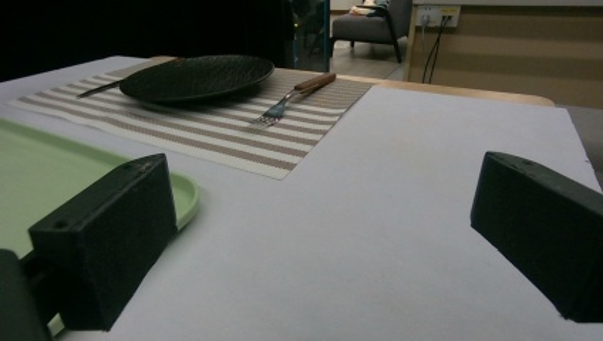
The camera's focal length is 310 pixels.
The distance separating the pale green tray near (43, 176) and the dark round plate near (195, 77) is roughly 0.261m.
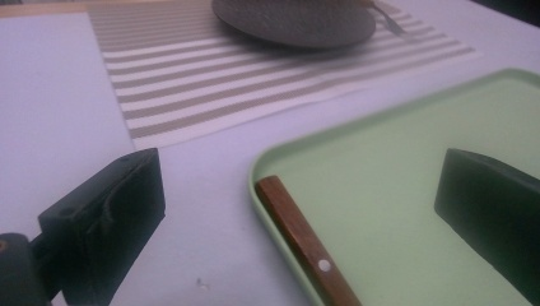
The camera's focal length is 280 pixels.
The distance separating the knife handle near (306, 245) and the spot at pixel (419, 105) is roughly 0.194m.
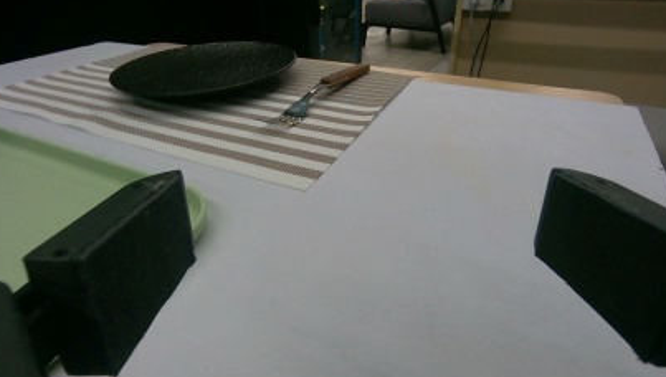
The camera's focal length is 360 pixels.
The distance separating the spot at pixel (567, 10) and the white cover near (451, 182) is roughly 1.386m.
